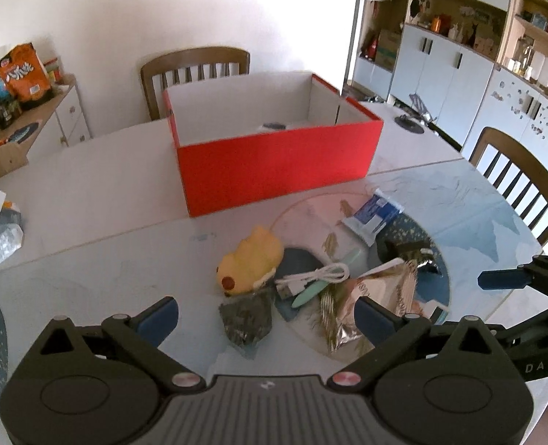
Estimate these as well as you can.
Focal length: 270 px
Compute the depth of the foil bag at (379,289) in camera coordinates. Roughly 23.3 cm
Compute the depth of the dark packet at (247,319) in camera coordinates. Roughly 22.9 cm
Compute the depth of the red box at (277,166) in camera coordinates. Roughly 32.9 cm
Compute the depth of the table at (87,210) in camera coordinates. Roughly 33.7 cm
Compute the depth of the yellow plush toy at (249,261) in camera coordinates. Roughly 25.4 cm
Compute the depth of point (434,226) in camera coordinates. Roughly 35.6 cm
